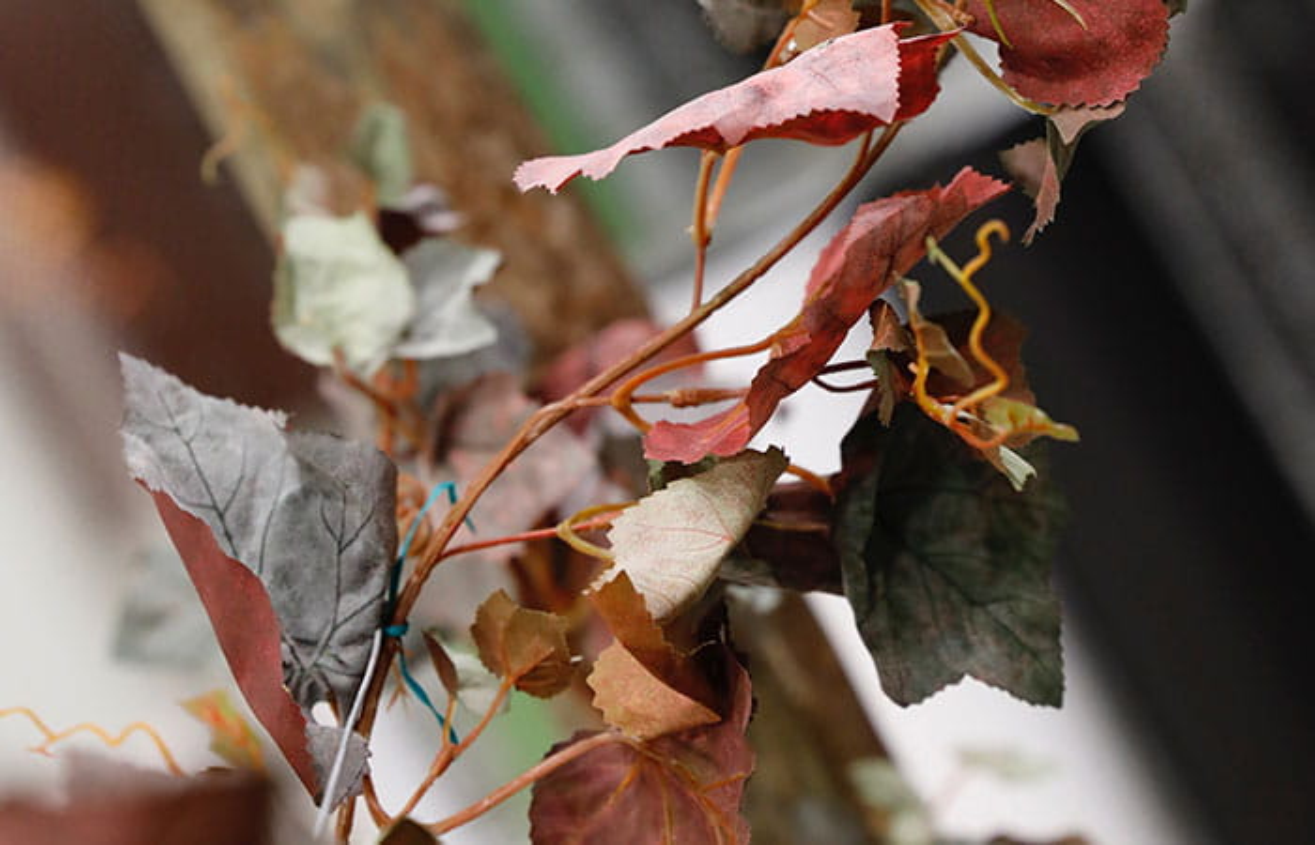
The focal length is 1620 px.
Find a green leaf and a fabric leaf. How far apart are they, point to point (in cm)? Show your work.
Green leaf: at (947, 564), depth ~ 25.6 cm
Fabric leaf: at (271, 547), depth ~ 24.2 cm
Offset across the image ~ 10.3 cm
Depth offset = 25.6 - 24.2 = 1.4 cm
Straight-line distance = sqrt(offset across the image**2 + depth offset**2) = sqrt(10.3**2 + 1.4**2) = 10.4 cm
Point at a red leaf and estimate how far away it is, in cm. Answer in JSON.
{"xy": [778, 104], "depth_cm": 20.8}
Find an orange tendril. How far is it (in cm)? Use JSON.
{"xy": [974, 344], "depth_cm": 23.9}
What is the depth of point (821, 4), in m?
0.24
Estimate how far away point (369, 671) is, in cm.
24.5
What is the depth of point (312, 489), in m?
0.24
